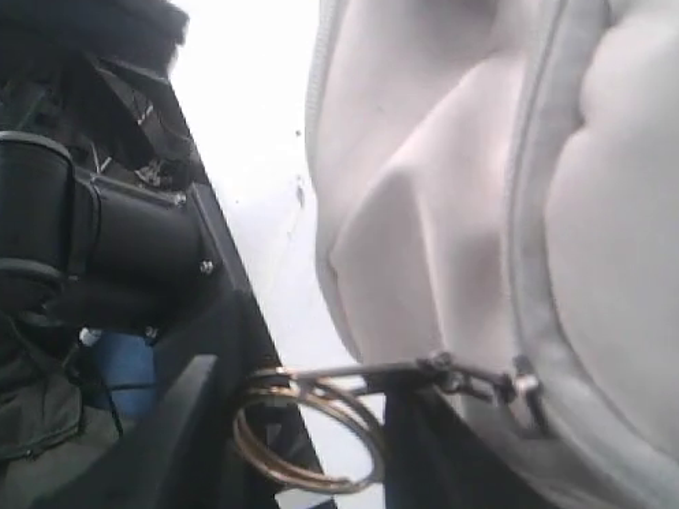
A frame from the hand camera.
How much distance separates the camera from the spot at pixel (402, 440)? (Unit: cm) 9.4cm.
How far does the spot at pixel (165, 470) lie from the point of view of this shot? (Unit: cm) 7.9cm.
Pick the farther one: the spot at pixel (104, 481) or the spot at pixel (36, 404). The spot at pixel (36, 404).
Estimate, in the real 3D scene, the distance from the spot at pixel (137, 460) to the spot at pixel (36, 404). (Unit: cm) 97.7cm.
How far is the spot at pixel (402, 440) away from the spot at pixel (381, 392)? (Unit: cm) 1.4cm.
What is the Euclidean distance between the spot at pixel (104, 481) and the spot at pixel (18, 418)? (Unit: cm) 97.3cm.
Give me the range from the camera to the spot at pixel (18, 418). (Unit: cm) 93.0cm.
